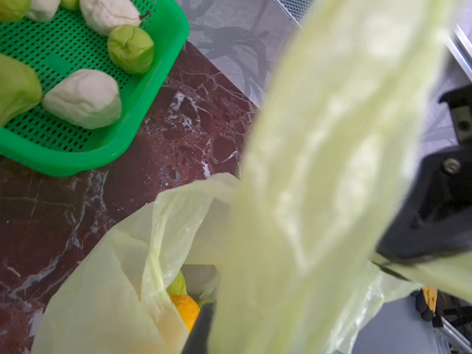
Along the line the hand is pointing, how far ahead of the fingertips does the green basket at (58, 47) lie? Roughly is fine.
Around 14 inches

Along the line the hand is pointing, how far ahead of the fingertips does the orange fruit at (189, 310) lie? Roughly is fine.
Around 2 inches

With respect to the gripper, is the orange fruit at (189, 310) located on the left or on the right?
Left

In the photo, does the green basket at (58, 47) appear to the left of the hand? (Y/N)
Y

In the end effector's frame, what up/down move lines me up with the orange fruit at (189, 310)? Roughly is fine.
Down 3 inches

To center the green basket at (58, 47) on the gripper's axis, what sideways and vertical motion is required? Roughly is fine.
Left 10 inches, then up 3 inches

